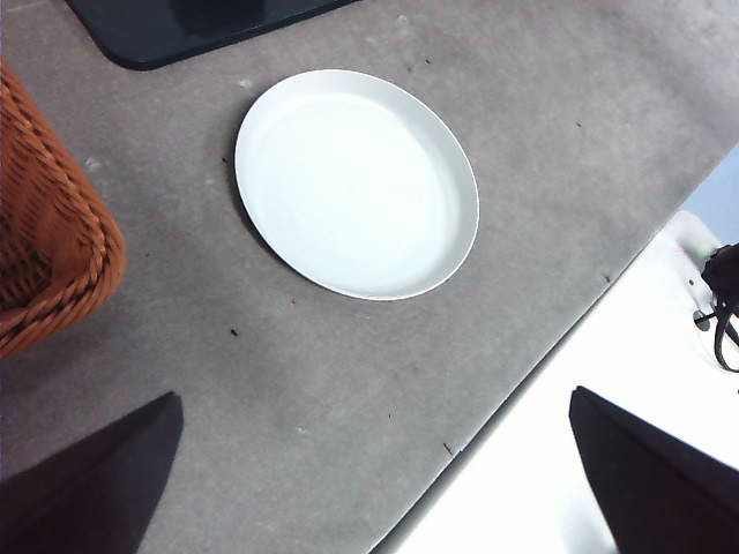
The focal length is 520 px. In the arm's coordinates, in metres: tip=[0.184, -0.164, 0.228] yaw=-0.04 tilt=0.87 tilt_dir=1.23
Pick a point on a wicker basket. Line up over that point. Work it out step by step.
Wicker basket: pixel (62, 256)
Where the gripper would land: (263, 485)
Error right in the image ≈ -0.119 m
Error up in the image ≈ 0.105 m
Image right, in the arm's axes = (cos(yaw), sin(yaw)) = (cos(-0.04), sin(-0.04)) = (0.999, -0.040)
Image up, in the arm's axes = (-sin(yaw), cos(yaw)) = (0.040, 0.999)
Move = error right × image right + error up × image up = -0.119 × (0.999, -0.040) + 0.105 × (0.040, 0.999) = (-0.115, 0.110) m
New position = tip + move = (0.184, -0.164) + (-0.115, 0.110) = (0.069, -0.054) m
Length of the move = √((-0.115)² + 0.110²) = 0.159 m
Lined up before moving (within 0.02 m)? 0.159 ≥ 0.02, so no
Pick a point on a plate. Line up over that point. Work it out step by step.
Plate: pixel (358, 187)
Where the gripper would land: (263, 485)
Error right in the image ≈ 0.050 m
Error up in the image ≈ 0.208 m
Image right, in the arm's axes = (cos(yaw), sin(yaw)) = (cos(-0.04), sin(-0.04)) = (0.999, -0.040)
Image up, in the arm's axes = (-sin(yaw), cos(yaw)) = (0.040, 0.999)
Move = error right × image right + error up × image up = 0.050 × (0.999, -0.040) + 0.208 × (0.040, 0.999) = (0.058, 0.206) m
New position = tip + move = (0.184, -0.164) + (0.058, 0.206) = (0.242, 0.042) m
Length of the move = √(0.058² + 0.206²) = 0.214 m
Lined up before moving (within 0.02 m)? 0.214 ≥ 0.02, so no
